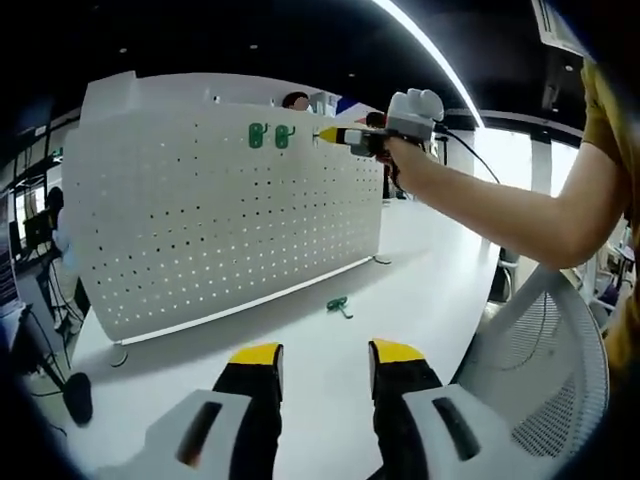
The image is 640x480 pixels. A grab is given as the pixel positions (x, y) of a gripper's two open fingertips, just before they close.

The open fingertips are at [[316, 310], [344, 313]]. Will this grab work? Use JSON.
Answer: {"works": false, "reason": "slips"}

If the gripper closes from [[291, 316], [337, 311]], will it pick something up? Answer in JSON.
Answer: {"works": false, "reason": "misses"}

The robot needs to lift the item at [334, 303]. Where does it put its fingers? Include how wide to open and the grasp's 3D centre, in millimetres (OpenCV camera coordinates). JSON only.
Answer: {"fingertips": [[315, 309], [358, 303]], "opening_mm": 85, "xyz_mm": [27, 118, 392]}

